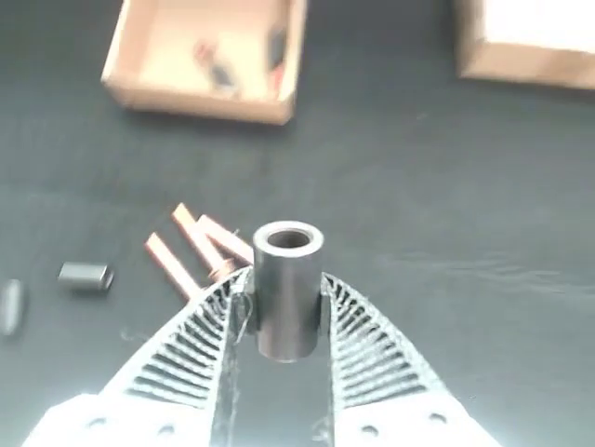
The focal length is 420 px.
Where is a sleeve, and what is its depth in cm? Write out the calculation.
Position in the image: (289, 298)
Edge pixels: (288, 221), (288, 361)
Apparent span = 361 - 221 = 140 px
Physical span ≈ 4.1 cm
Distance from the camera = focal length × physical span / apparent span = 420 × 4.1 / 140 = 12.3 cm
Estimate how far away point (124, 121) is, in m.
0.387
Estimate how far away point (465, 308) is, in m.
0.337
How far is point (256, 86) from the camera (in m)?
0.393
